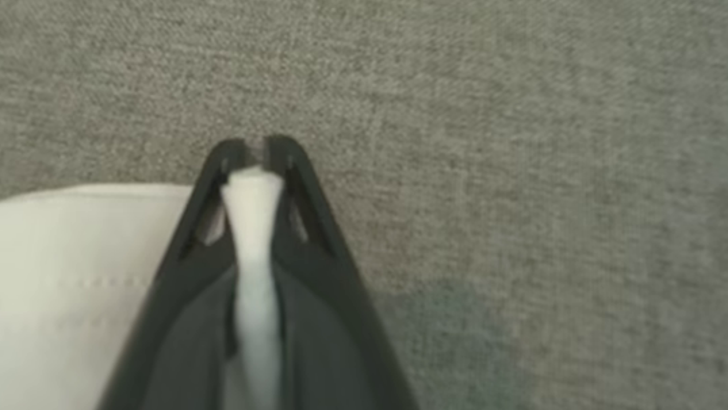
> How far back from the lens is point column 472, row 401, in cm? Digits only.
9.1
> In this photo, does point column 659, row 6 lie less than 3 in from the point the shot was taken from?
no
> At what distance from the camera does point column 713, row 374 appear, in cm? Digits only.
9.7
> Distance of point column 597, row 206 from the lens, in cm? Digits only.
10.1
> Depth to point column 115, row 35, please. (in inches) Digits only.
3.8
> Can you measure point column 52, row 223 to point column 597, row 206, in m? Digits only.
0.075
